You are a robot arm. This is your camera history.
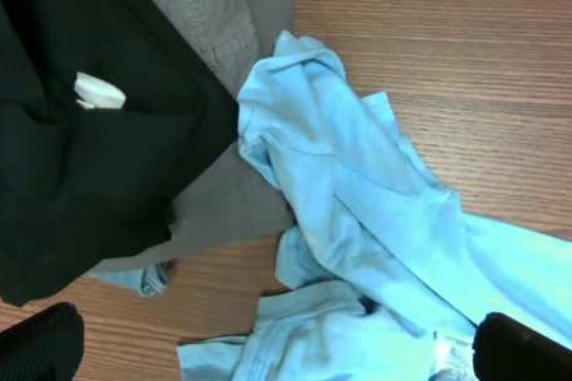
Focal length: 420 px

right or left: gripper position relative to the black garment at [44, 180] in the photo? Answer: right
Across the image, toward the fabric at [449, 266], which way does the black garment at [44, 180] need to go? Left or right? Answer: right
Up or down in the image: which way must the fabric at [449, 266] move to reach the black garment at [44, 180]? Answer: up
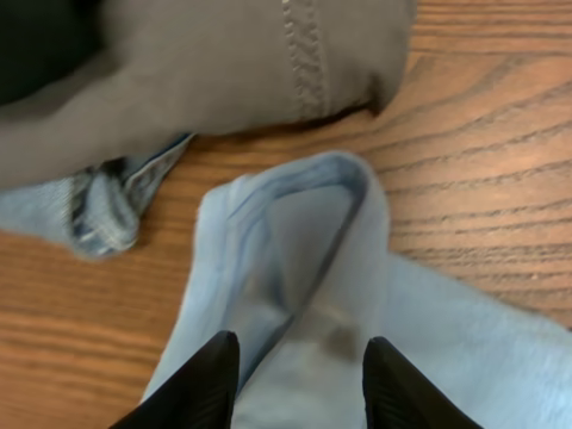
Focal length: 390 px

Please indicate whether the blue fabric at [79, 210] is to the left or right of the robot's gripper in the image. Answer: left
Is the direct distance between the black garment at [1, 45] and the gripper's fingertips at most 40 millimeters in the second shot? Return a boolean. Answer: false
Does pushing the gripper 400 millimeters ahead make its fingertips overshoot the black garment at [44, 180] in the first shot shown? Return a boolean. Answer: true
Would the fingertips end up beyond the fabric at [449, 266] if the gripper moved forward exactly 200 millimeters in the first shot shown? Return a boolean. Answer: true
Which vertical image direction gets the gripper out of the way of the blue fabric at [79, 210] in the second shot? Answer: down
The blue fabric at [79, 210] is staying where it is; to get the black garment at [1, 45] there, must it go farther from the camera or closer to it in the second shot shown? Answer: farther
